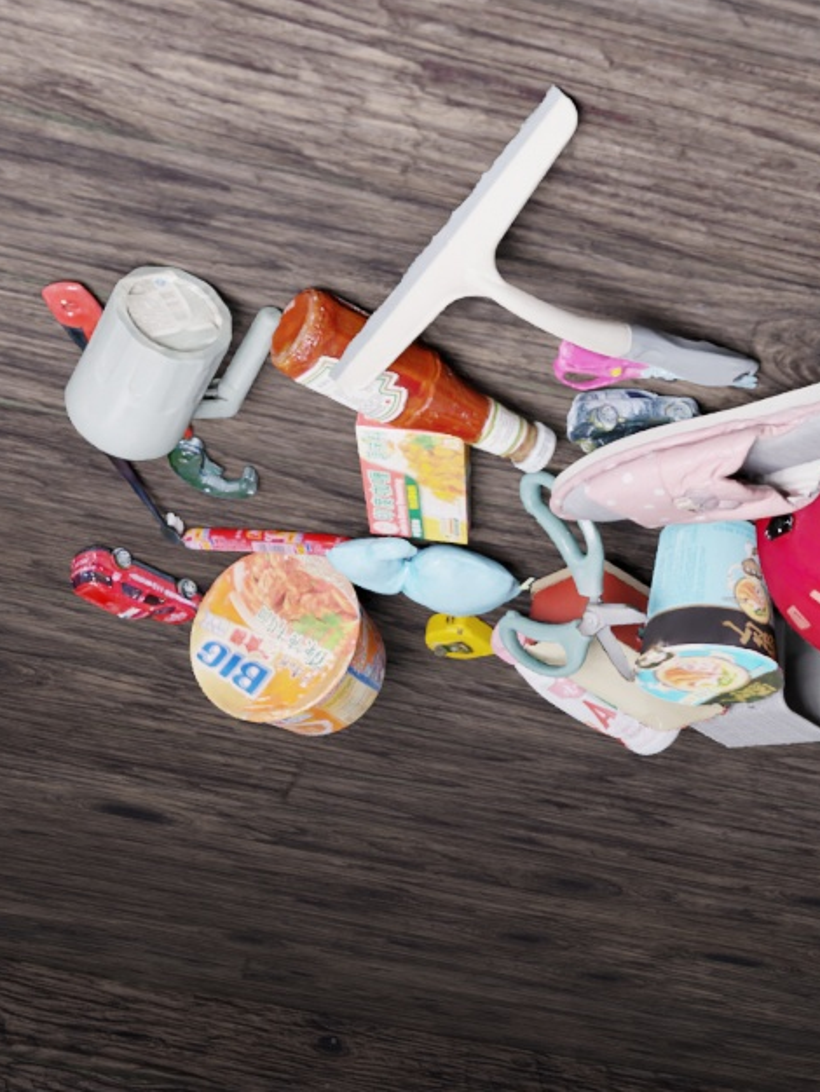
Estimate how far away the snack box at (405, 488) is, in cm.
117.6
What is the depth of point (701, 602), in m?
1.136
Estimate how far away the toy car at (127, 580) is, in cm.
140.2
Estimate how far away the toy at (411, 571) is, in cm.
128.1
